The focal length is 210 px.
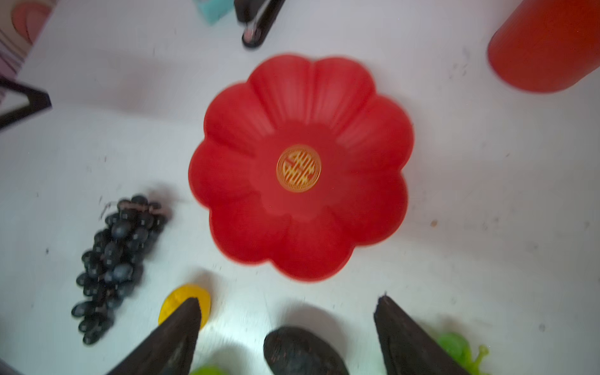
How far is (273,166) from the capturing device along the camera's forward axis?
0.960 ft

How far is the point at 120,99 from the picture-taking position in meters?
0.355

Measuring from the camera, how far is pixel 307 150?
0.292 m

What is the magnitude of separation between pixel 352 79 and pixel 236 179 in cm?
18.8

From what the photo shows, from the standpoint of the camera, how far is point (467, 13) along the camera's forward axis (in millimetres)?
315

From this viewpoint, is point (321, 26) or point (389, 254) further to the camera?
point (321, 26)

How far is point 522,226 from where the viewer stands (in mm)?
247

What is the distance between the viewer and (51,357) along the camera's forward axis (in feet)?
0.881

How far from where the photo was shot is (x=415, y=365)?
0.070m

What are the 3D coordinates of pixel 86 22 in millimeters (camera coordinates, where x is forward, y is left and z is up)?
(413, 440, 318)

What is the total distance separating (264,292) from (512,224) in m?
0.289

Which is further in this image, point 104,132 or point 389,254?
point 104,132

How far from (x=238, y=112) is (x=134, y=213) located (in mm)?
176

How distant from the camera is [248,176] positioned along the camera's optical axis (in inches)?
11.49

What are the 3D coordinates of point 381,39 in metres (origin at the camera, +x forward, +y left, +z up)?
(0.322, -0.118, 0.205)

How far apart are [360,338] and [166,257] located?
0.856 feet

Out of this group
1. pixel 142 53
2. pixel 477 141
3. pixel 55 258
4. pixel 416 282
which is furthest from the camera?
pixel 142 53

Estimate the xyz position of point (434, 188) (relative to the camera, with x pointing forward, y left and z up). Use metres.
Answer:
(0.265, -0.160, -0.001)

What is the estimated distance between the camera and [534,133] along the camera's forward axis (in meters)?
0.268

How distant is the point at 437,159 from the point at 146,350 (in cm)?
31.2

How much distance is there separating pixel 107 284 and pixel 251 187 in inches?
8.13

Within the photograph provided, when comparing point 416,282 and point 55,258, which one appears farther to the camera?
point 55,258

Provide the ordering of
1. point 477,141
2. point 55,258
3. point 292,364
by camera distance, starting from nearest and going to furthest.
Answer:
1. point 292,364
2. point 477,141
3. point 55,258
